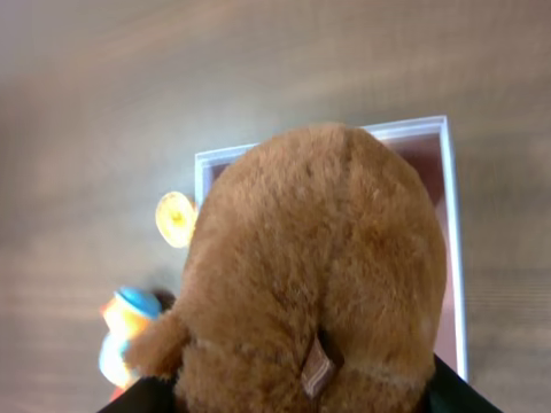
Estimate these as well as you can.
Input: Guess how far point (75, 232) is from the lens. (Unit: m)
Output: 0.522 meters
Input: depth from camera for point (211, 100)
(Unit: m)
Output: 0.427 meters
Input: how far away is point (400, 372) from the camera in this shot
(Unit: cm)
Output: 6.6 centimeters
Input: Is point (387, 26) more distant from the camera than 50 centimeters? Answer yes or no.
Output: no
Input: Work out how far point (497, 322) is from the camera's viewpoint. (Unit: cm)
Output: 26.9 centimeters
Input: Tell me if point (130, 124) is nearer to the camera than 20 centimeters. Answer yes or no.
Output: no
